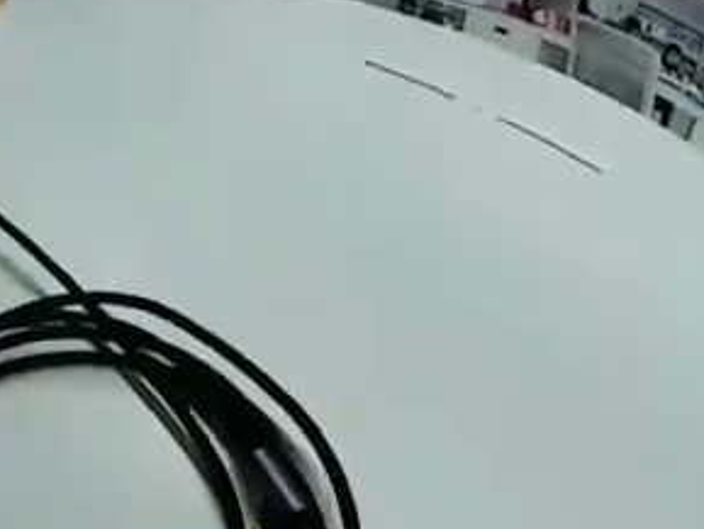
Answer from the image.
In the real scene, the spot at pixel (225, 437) and the spot at pixel (461, 20) are separated by two hundred eighty-three centimetres, point to point.
Measured point to point, the spot at pixel (468, 493) and the spot at pixel (220, 210) are eighteen centimetres apart.
Checking the spot at pixel (356, 371) against the spot at pixel (225, 437), the one with less depth is the spot at pixel (225, 437).
The spot at pixel (468, 493) sits fifteen centimetres from the camera.
The nearer to the camera, of the spot at pixel (98, 418) and the spot at pixel (400, 337), is the spot at pixel (98, 418).
Weighing the spot at pixel (461, 20) against the spot at pixel (220, 210) for camera distance, the nearer is the spot at pixel (220, 210).
Measured point to point, the spot at pixel (98, 418) and the spot at pixel (356, 371) are nine centimetres apart.
